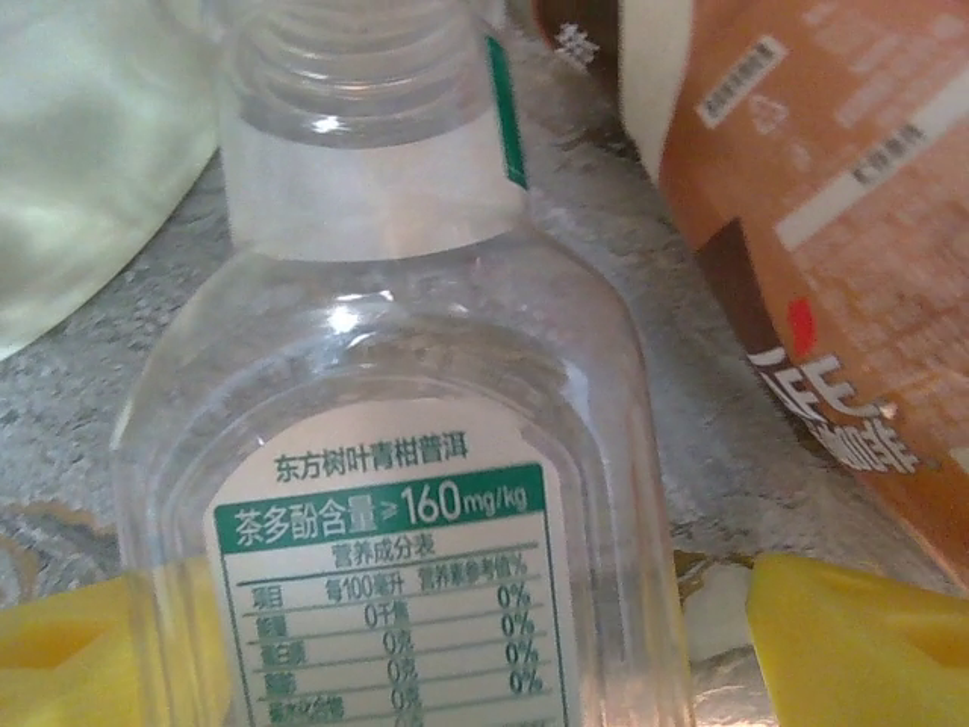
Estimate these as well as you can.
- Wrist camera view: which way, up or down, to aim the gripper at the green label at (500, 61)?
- Up.
